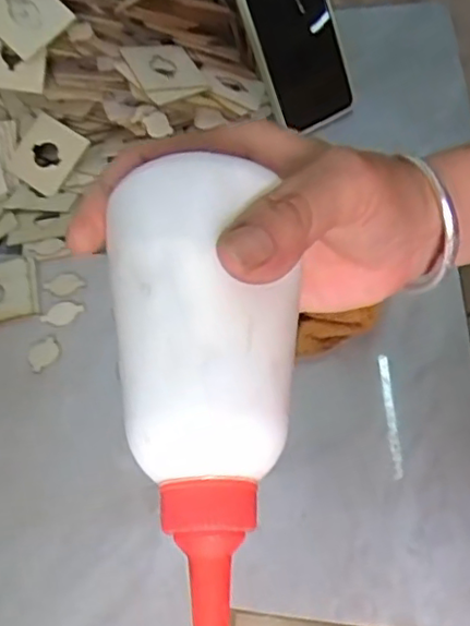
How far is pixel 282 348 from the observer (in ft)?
0.684

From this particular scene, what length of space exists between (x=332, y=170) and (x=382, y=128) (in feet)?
1.341

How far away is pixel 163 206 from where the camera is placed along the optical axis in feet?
0.677

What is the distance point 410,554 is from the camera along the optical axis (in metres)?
0.349

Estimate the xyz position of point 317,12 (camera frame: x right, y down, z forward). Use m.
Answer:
(0.080, -0.290, 0.679)

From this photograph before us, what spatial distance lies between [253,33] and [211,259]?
18.75 inches

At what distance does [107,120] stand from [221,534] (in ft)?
1.781

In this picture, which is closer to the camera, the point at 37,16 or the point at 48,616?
the point at 48,616

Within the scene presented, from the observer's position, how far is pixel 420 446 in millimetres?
393

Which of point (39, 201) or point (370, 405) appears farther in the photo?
point (39, 201)

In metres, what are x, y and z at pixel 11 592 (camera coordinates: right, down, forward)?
(-0.123, 0.153, 0.359)

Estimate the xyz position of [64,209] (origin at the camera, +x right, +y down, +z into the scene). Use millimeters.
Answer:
(-149, -89, 597)

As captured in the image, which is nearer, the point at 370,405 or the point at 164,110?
the point at 370,405

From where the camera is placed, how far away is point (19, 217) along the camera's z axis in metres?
0.600

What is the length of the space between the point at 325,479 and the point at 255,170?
0.227 meters

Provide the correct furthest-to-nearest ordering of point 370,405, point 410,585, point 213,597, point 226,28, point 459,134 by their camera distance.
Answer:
1. point 226,28
2. point 459,134
3. point 370,405
4. point 410,585
5. point 213,597

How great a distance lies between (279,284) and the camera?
208 mm

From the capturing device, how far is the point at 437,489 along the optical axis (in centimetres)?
37.0

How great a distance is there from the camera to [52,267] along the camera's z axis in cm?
53.5

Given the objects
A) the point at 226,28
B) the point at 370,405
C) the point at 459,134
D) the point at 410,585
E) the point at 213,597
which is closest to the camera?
the point at 213,597

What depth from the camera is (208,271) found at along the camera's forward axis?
0.663 feet

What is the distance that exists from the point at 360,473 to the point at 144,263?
235 mm

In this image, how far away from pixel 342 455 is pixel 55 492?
17.4cm
